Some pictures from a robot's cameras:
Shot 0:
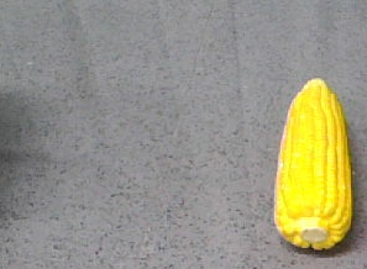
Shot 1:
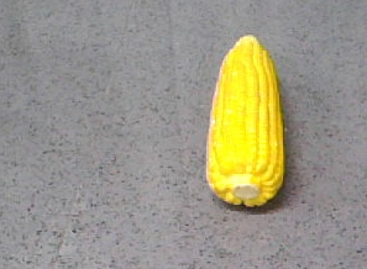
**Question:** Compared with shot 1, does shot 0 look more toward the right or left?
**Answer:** Left.

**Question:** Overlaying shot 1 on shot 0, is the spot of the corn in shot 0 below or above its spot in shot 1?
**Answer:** Below.

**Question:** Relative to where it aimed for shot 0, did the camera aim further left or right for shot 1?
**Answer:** Right.

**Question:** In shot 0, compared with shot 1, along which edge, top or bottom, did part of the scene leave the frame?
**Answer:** Bottom.

